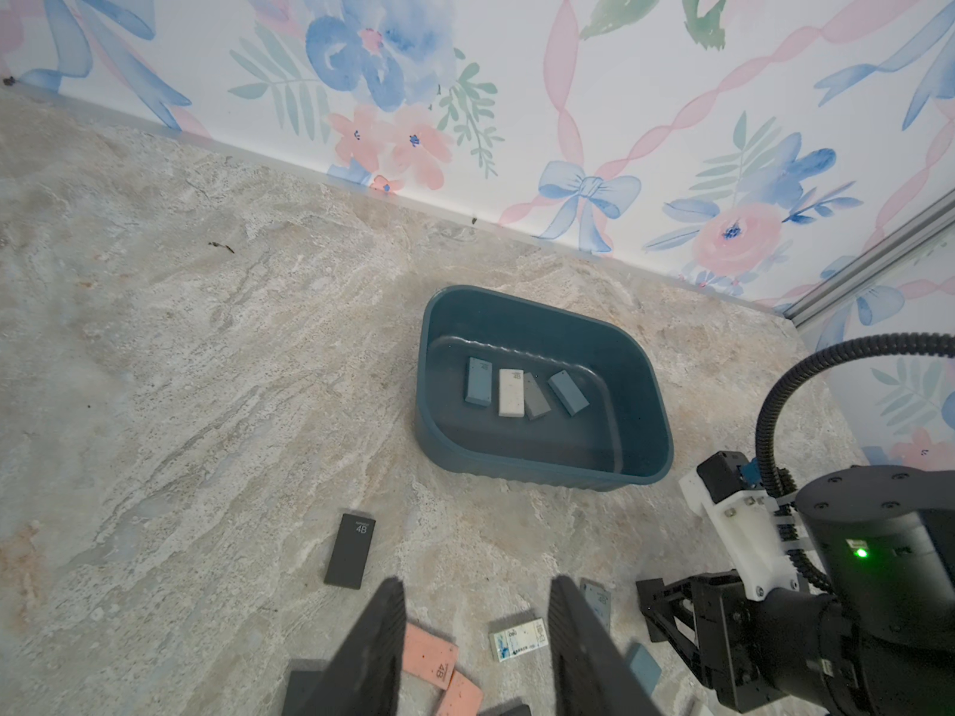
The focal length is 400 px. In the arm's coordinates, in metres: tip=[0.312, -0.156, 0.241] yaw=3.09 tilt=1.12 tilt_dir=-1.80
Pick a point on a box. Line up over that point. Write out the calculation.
Box: pixel (430, 323)
Where the gripper would land: (359, 643)
Offset right in the image ≈ 0.013 m
Offset up in the image ≈ 0.213 m
Image right, in the arm's axes = (cos(yaw), sin(yaw)) = (cos(3.09), sin(3.09)) = (-0.999, 0.052)
Image up, in the arm's axes = (-sin(yaw), cos(yaw)) = (-0.052, -0.999)
Move = offset right · image right + offset up · image up = 0.013 · (-0.999, 0.052) + 0.213 · (-0.052, -0.999) = (-0.024, -0.212) m
Goal = tip + move = (0.312, -0.156) + (-0.024, -0.212) = (0.288, -0.368) m
Distance to move = √((-0.024)² + (-0.212)²) = 0.213 m
Lined up before moving (within 0.02 m)? 0.213 ≥ 0.02, so no
